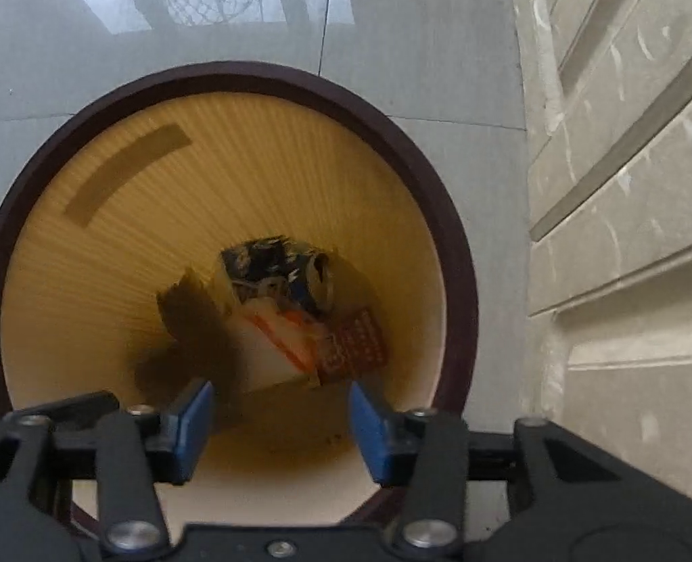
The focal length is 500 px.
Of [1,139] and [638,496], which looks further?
[1,139]

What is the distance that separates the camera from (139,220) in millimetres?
319

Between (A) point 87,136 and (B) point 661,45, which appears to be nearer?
(B) point 661,45

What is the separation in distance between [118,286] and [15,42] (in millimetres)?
547

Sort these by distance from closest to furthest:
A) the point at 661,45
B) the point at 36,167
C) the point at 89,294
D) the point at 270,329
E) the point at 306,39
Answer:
the point at 661,45 → the point at 36,167 → the point at 89,294 → the point at 270,329 → the point at 306,39

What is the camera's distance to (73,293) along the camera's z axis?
0.28 m

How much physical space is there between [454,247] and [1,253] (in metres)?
0.23

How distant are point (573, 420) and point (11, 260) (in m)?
0.33

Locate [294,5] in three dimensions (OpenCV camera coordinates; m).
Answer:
(-0.055, -0.331, 0.539)

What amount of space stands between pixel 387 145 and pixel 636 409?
16.2 centimetres

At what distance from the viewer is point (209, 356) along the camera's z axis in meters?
0.41

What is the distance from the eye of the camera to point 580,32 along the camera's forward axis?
10.66 inches

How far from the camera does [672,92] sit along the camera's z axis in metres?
0.17

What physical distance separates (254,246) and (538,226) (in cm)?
24.0

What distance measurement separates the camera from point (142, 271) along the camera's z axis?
35.1 centimetres

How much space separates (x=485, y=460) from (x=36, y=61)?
73.6cm

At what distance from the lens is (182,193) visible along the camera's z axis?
32.8 centimetres

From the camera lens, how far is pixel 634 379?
0.20 m

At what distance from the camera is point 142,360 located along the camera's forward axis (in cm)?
35.9

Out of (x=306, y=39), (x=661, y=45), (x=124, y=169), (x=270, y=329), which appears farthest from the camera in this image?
(x=306, y=39)

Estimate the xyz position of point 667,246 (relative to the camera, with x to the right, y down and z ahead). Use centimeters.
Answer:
(13.5, -1.3, 17.9)

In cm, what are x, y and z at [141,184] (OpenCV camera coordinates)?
(-12.8, -6.1, 29.5)
